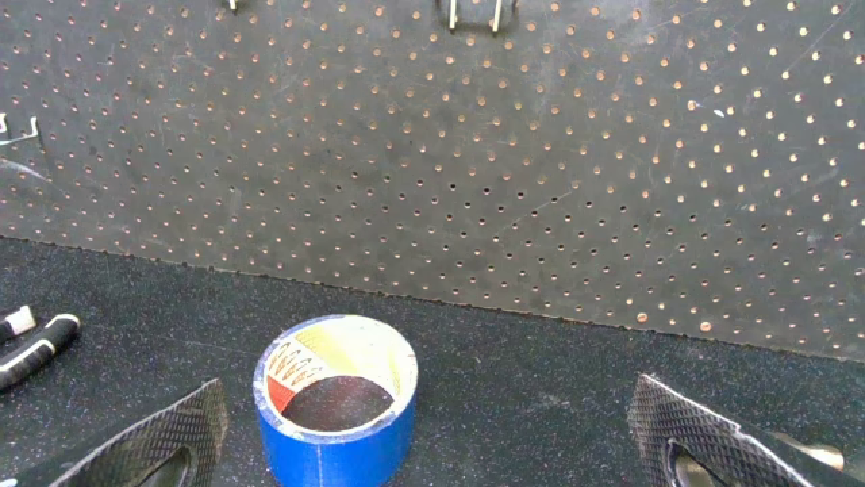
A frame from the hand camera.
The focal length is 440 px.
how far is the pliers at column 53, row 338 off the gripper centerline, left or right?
Left: 258 millimetres
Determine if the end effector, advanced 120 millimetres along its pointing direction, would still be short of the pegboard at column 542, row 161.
Yes
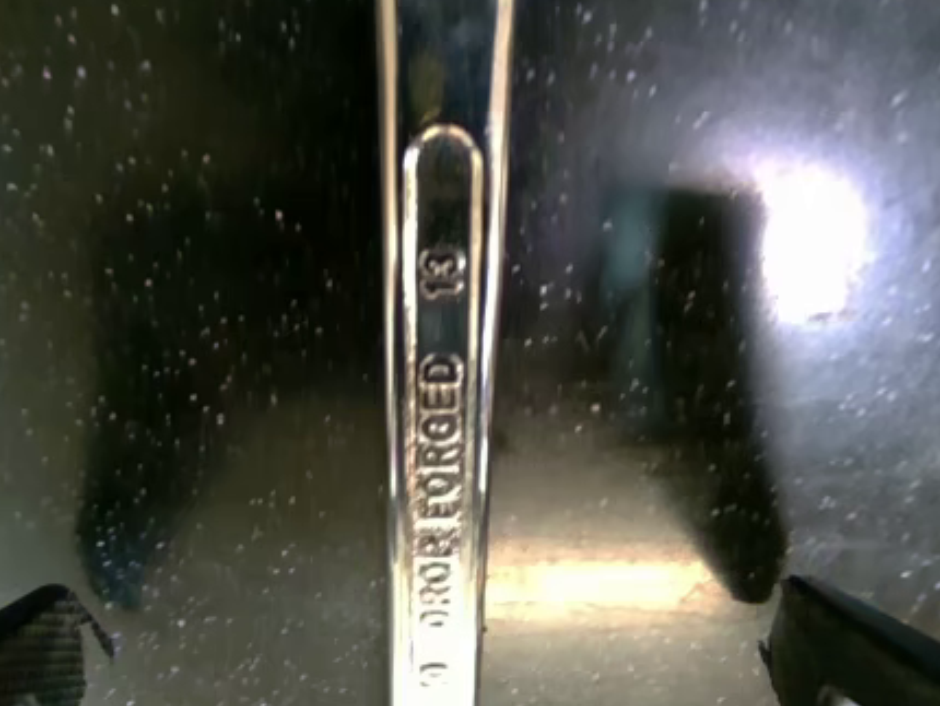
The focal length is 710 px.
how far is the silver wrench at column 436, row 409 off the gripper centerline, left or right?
Right: 3 millimetres
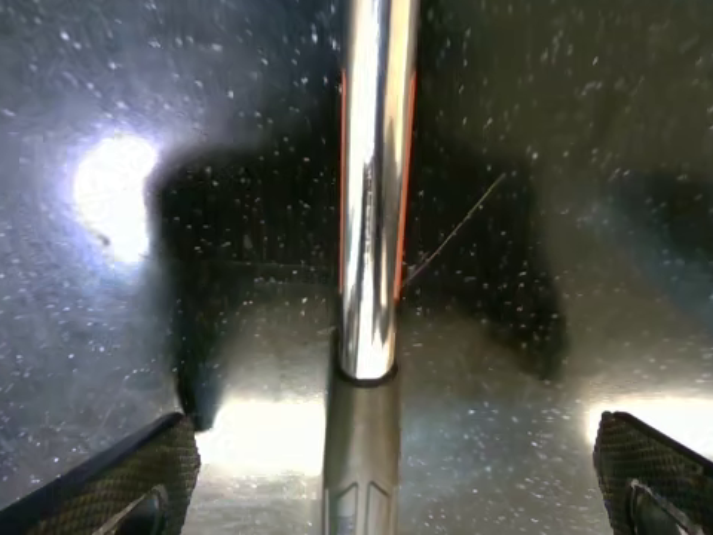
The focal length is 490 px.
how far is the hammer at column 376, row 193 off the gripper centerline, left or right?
Left: 4 millimetres
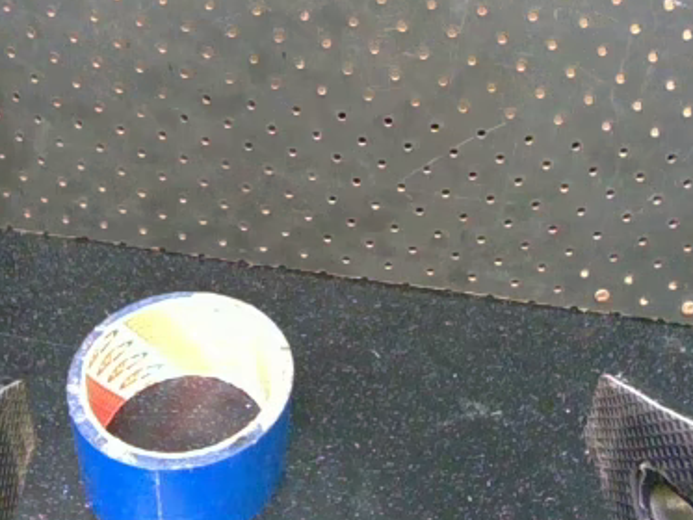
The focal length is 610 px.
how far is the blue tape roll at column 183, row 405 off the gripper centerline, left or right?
Left: 65 millimetres
